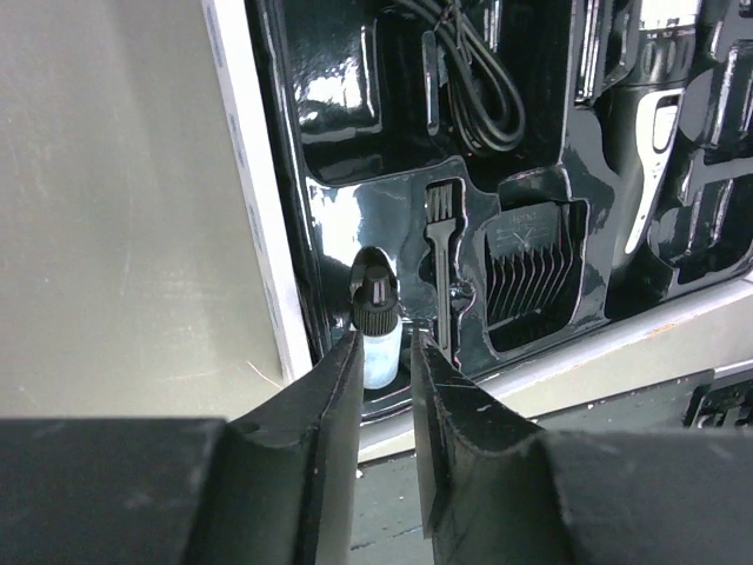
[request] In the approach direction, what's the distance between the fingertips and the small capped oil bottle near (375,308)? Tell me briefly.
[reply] 15 millimeters in the pointing direction.
